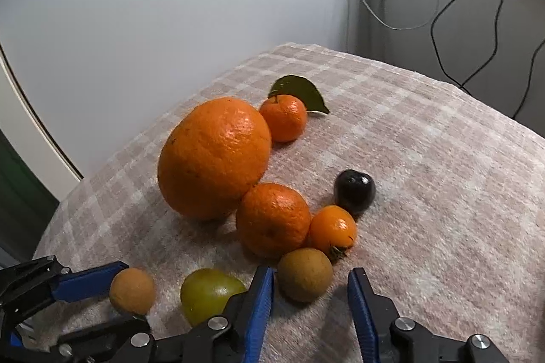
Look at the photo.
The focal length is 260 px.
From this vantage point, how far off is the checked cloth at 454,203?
The distance from the camera to the checked cloth at 454,203 comes out to 14.5 centimetres.
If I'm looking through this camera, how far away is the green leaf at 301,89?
In camera coordinates, the green leaf at 301,89 has a depth of 19.2 centimetres.
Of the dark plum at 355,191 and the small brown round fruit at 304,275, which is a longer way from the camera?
Checking the dark plum at 355,191 against the small brown round fruit at 304,275, the farther from the camera turns out to be the dark plum.
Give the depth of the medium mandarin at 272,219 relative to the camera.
The medium mandarin at 272,219 appears at a camera distance of 12.0 centimetres.
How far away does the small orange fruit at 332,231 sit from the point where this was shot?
From the lens, the small orange fruit at 332,231 is about 12.5 centimetres away.
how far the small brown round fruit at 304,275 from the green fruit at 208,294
Measured point to point, the small brown round fruit at 304,275 and the green fruit at 208,294 are 4.3 centimetres apart.
